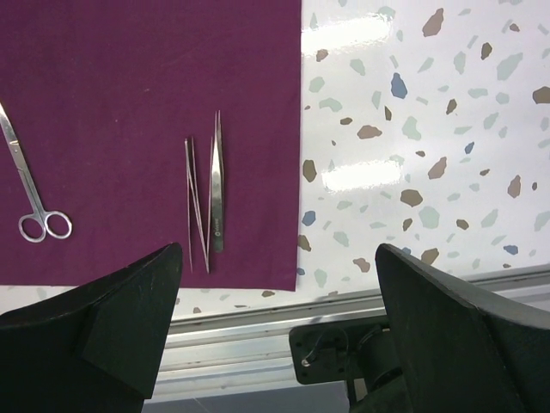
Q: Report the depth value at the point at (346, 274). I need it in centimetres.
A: roughly 33.9 cm
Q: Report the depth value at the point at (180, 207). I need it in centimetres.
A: roughly 31.8 cm
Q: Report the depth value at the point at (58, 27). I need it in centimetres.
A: roughly 27.2 cm
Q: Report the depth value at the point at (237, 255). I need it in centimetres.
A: roughly 33.3 cm
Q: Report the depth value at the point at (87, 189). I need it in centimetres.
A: roughly 31.5 cm
